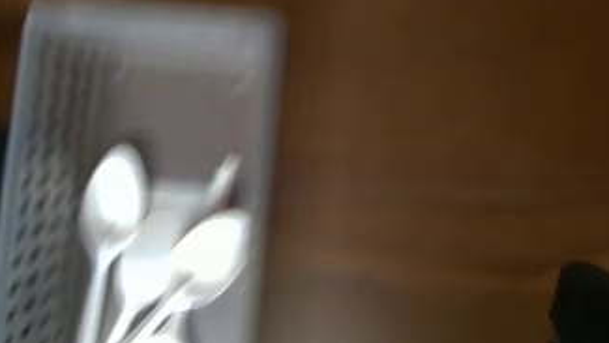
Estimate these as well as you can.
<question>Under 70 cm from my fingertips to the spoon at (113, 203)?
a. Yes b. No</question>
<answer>a.</answer>
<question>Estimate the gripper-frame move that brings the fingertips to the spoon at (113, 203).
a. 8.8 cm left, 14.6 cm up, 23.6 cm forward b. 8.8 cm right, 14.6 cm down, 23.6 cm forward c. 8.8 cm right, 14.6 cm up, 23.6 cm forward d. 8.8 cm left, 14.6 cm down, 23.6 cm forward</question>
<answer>d.</answer>
